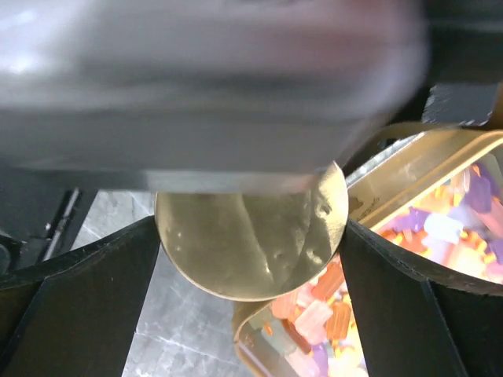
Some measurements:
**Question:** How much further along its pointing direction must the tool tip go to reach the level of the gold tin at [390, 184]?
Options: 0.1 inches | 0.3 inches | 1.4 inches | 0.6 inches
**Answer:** 1.4 inches

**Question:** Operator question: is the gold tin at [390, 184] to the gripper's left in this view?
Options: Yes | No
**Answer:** No

